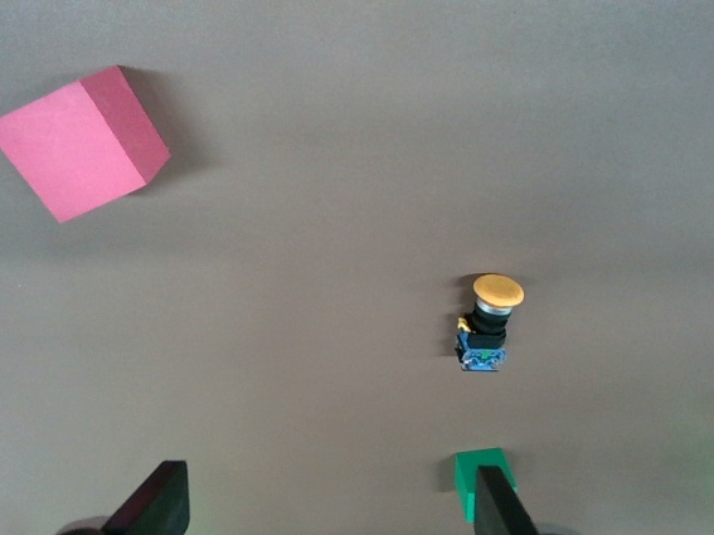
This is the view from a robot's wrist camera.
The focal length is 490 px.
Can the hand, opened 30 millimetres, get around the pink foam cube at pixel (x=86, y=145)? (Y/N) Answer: N
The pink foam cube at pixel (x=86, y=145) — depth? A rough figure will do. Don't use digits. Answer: two hundred fifty-nine millimetres
